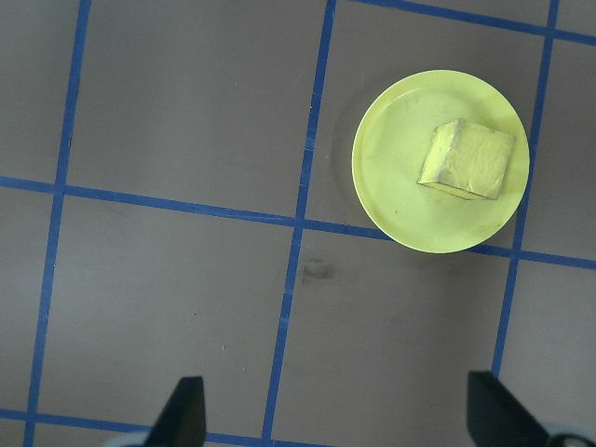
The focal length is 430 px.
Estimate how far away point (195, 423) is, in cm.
13.2
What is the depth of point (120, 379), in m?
0.448
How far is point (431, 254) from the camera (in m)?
0.463
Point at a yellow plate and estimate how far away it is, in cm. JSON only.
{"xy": [426, 219], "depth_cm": 45.4}
